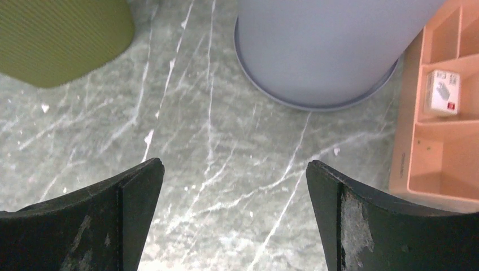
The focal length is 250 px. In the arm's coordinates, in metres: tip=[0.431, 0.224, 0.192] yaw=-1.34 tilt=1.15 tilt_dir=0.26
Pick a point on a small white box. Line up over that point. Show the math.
Small white box: at (441, 103)
Where the gripper would land: (250, 186)
Offset right in the picture: about 0.236 m
Offset up in the picture: about 0.094 m
Picture right, in the arm's axes = (cos(yaw), sin(yaw)) = (cos(-1.34), sin(-1.34)) = (0.229, -0.973)
Picture up, in the arm's axes = (-sin(yaw), cos(yaw)) = (0.973, 0.229)
Move = offset right * picture right + offset up * picture up = 0.236 * (0.229, -0.973) + 0.094 * (0.973, 0.229) = (0.146, -0.208) m
Target = tip + move = (0.431, 0.224) + (0.146, -0.208) = (0.577, 0.016) m
Length of the move = sqrt(0.146^2 + (-0.208)^2) = 0.254 m
Lined up already (within 0.02 m)? 0.254 >= 0.02, so no
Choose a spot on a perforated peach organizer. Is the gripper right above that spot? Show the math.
Perforated peach organizer: at (434, 167)
Where the gripper would land: (250, 186)
Offset right in the picture: about 0.239 m
Offset up in the picture: about 0.021 m
Picture right, in the arm's axes = (cos(yaw), sin(yaw)) = (cos(-1.34), sin(-1.34)) = (0.229, -0.973)
Picture up, in the arm's axes = (-sin(yaw), cos(yaw)) = (0.973, 0.229)
Move = offset right * picture right + offset up * picture up = 0.239 * (0.229, -0.973) + 0.021 * (0.973, 0.229) = (0.075, -0.228) m
Target = tip + move = (0.431, 0.224) + (0.075, -0.228) = (0.506, -0.004) m
Length of the move = sqrt(0.075^2 + (-0.228)^2) = 0.240 m
Lined up (within 0.02 m)? 0.240 >= 0.02, so no
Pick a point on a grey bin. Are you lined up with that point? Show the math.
Grey bin: at (319, 47)
Where the gripper would land: (250, 186)
Offset right in the picture: about 0.074 m
Offset up in the picture: about 0.119 m
Picture right, in the arm's axes = (cos(yaw), sin(yaw)) = (cos(-1.34), sin(-1.34)) = (0.229, -0.973)
Picture up, in the arm's axes = (-sin(yaw), cos(yaw)) = (0.973, 0.229)
Move = offset right * picture right + offset up * picture up = 0.074 * (0.229, -0.973) + 0.119 * (0.973, 0.229) = (0.133, -0.045) m
Target = tip + move = (0.431, 0.224) + (0.133, -0.045) = (0.564, 0.179) m
Length of the move = sqrt(0.133^2 + (-0.045)^2) = 0.140 m
Lined up (within 0.02 m)? 0.140 >= 0.02, so no
